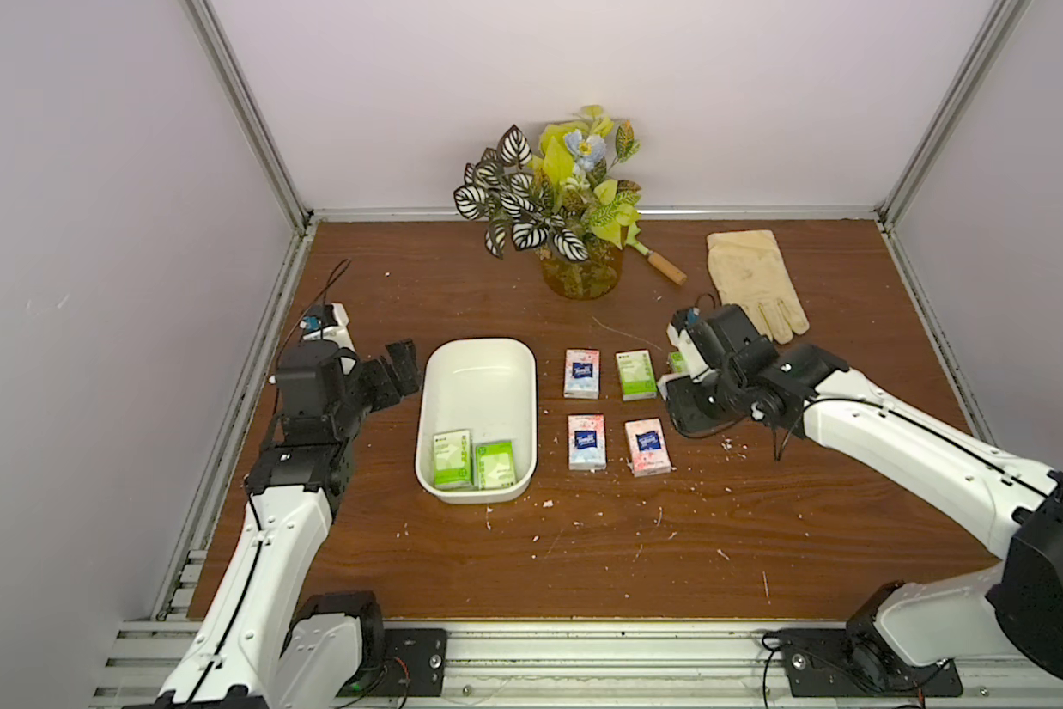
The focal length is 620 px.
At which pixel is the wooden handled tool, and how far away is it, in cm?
(667, 270), 112.8 cm
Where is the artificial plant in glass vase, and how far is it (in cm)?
(562, 197), 94.5 cm
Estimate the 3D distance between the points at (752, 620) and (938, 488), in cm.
41.2
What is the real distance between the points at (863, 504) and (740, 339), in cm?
41.6
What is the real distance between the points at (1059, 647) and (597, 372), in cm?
63.3
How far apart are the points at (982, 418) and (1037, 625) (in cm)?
67.1
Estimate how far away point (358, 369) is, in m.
0.74
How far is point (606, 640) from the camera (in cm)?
77.9
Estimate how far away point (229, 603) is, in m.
0.46
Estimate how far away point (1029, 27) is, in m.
0.91
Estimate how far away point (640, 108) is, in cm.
108.2
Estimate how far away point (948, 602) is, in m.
0.55
